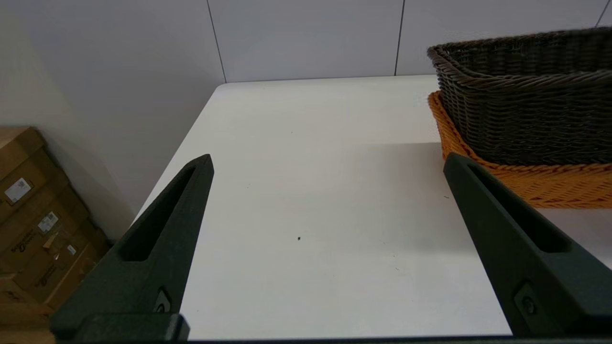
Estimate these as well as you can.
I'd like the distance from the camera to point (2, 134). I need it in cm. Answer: That's 84.5 cm.
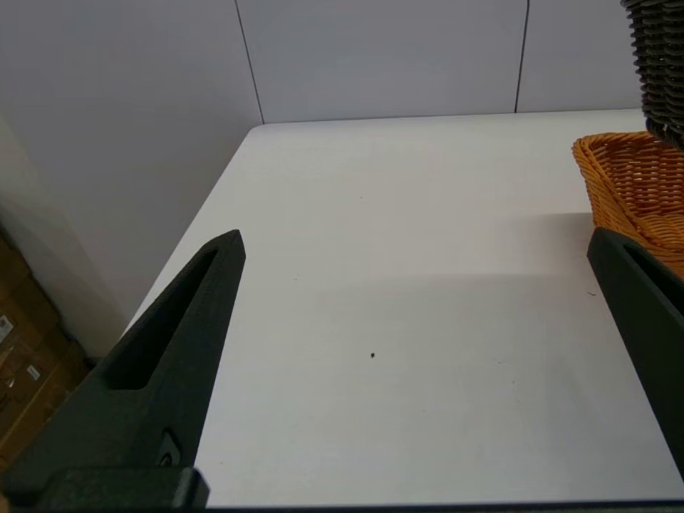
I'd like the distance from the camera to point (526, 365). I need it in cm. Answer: That's 33.9 cm.
